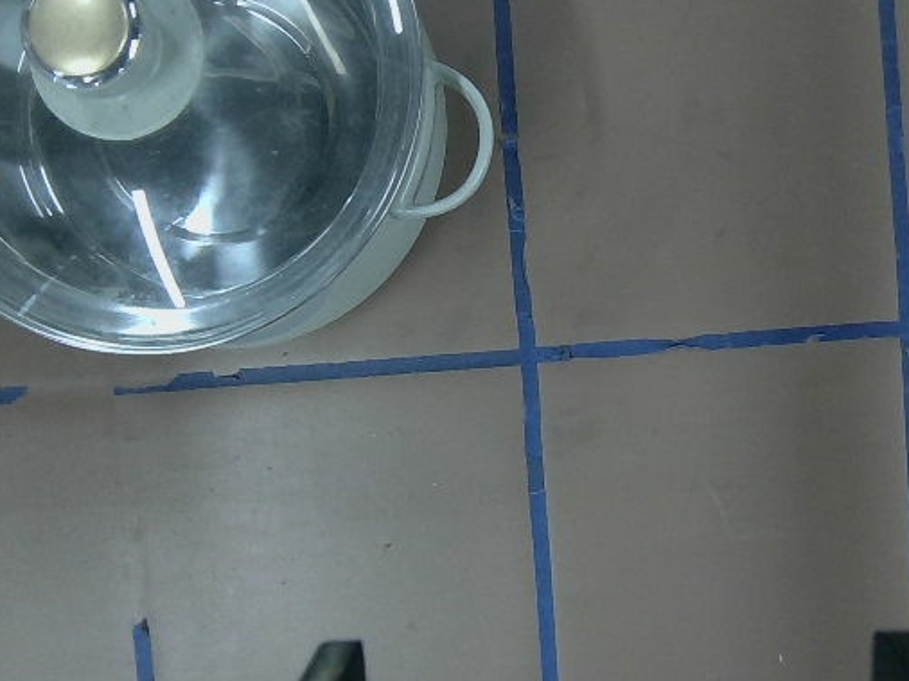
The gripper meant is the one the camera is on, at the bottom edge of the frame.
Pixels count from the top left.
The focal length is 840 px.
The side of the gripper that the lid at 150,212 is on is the left.
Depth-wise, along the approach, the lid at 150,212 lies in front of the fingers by 11 inches.
